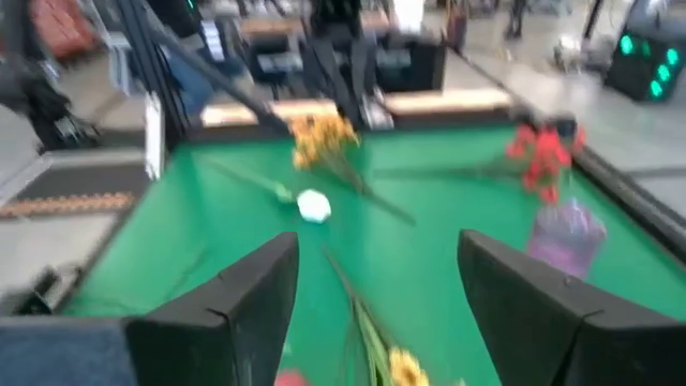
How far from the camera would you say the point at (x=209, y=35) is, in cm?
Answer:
It's roughly 191.8 centimetres from the lens.
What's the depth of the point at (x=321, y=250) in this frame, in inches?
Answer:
The point at (x=321, y=250) sits about 18.0 inches away.
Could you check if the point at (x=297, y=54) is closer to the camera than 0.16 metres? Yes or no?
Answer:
No
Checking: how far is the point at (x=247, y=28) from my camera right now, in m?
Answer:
Maybe 1.760 metres.
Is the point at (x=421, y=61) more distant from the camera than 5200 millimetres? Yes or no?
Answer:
No
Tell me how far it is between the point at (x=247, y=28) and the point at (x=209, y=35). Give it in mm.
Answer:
About 300 millimetres apart.
